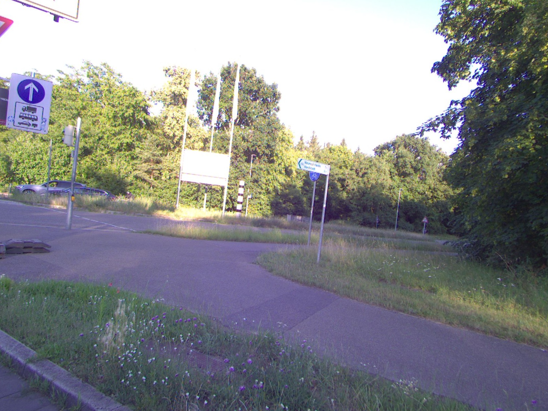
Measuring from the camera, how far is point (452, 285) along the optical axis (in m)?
8.05

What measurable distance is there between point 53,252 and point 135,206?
14334mm

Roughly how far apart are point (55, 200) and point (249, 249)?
13.3 metres

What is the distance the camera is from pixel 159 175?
44.2 meters

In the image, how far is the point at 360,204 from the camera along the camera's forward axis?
6538cm

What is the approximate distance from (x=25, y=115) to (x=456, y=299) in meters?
8.52

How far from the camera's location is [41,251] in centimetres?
675

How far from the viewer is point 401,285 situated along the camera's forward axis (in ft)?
22.8

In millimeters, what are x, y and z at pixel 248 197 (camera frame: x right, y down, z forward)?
(-3678, -1135, 47491)

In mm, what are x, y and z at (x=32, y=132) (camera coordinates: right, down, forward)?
(-4198, -1229, 5821)

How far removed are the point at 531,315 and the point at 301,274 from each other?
162 inches

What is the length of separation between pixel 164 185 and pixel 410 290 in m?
41.9

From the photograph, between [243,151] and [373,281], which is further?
[243,151]

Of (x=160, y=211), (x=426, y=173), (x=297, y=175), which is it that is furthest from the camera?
(x=426, y=173)

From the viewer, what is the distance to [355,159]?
6710 centimetres

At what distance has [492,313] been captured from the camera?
579 cm

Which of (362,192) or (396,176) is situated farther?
(396,176)

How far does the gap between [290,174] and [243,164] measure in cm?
1478

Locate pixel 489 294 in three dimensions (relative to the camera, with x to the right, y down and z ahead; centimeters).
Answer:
(454, 180, 719)

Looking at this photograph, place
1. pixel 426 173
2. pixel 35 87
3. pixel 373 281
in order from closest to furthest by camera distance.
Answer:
pixel 35 87
pixel 373 281
pixel 426 173

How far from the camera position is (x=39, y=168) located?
122 feet

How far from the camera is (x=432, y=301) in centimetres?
616

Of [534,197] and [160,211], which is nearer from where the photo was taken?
[534,197]
